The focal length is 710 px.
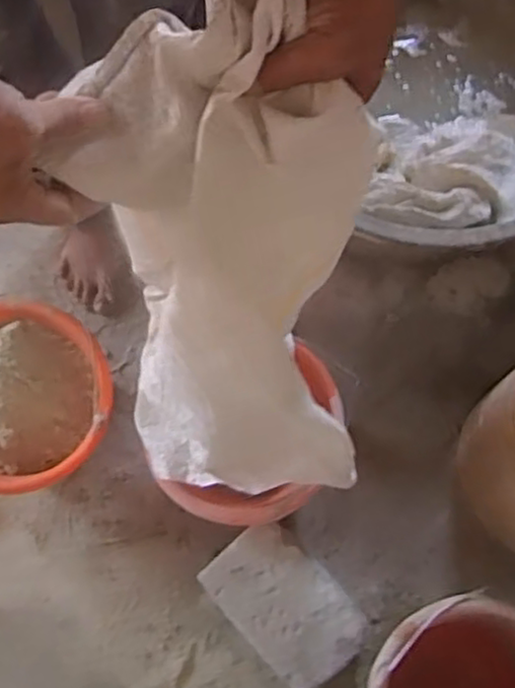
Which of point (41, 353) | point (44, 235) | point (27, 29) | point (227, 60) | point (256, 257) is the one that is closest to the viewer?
point (227, 60)

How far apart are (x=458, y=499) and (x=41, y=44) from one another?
73.5 centimetres

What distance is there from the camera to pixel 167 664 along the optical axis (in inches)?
34.89

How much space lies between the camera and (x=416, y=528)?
35.33 inches

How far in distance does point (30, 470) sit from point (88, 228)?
37.2 centimetres

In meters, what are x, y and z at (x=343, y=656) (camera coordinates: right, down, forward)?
(0.096, 0.349, 0.787)

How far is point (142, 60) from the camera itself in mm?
413

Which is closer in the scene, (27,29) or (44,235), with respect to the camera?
(27,29)

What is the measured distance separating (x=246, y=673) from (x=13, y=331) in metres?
0.520

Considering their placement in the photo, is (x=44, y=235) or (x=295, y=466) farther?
(x=44, y=235)

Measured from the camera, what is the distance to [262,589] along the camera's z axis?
32.32 inches

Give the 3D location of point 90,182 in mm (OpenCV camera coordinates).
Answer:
(-99, -96, 421)

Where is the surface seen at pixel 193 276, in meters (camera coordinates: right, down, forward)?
(-0.043, -0.045, 0.476)

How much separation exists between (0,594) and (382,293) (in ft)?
2.161

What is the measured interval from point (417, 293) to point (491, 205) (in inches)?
6.16

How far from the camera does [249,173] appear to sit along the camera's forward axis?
41.7 centimetres

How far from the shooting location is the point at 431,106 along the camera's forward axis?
101.9 centimetres

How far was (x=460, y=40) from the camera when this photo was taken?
39.96 inches

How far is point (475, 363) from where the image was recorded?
3.273ft

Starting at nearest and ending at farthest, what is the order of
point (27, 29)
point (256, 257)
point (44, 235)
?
point (256, 257) < point (27, 29) < point (44, 235)

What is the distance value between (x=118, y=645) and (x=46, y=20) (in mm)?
735

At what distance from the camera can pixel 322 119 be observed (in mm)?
400

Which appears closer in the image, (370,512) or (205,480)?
(205,480)
